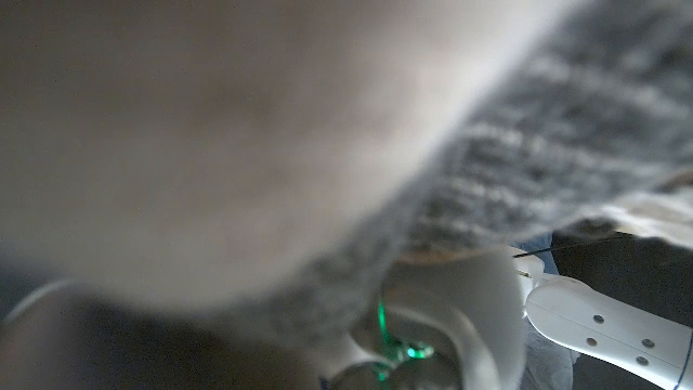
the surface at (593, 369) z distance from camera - 4.2 ft.
